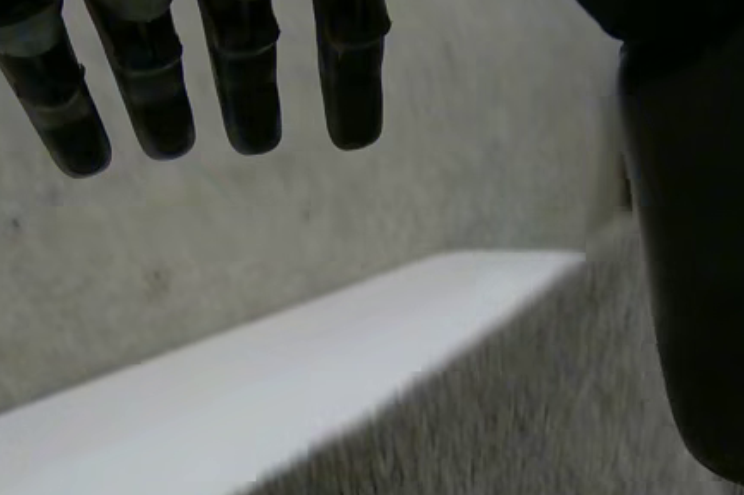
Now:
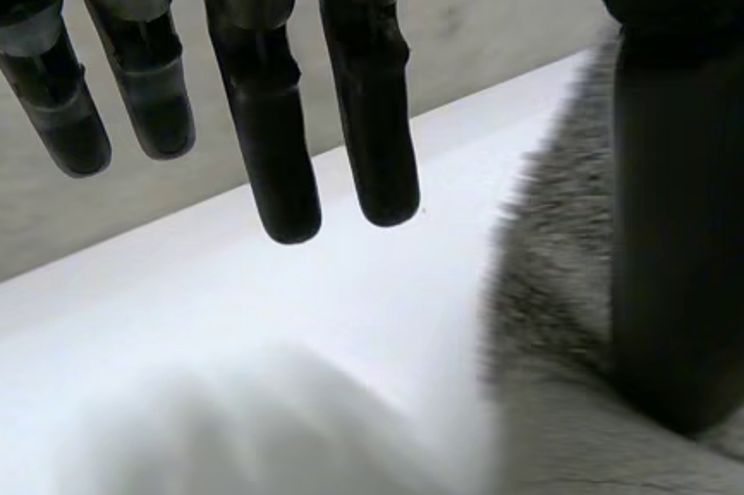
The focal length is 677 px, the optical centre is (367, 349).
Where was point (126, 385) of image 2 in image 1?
out of view
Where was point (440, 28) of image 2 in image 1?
[145, 289]
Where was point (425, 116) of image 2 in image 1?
[125, 373]
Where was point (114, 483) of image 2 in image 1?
out of view
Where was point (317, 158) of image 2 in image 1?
out of view
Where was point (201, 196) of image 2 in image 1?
out of view
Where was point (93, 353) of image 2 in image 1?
out of view
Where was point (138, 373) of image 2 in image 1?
out of view
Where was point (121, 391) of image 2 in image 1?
out of view
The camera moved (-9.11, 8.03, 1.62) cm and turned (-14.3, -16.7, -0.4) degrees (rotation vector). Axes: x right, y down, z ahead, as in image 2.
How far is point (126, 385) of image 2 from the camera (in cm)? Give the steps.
Same point in image 1: out of view, so can't triangulate
Depth by eye: about 32.4 cm
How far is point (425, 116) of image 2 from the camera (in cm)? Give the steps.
Same point in image 1: (125, 373)
Lens distortion: small
Corrected for the turn = (125, 373) rotated by (14.3, 16.7, 0.4) degrees = (330, 203)
Disparity in x = 330 - 425 = -95 px
Pixels from centre = 330 - 367 = -37 px
Depth = (focal length * move right - pixels from centre * move ahead) / disparity = (677 * (-9.11) - (-37) * 1.62) / (-95) = (-6167.47 - (-59.94)) / (-95) = -6107.53 / (-95) = 64.3 cm
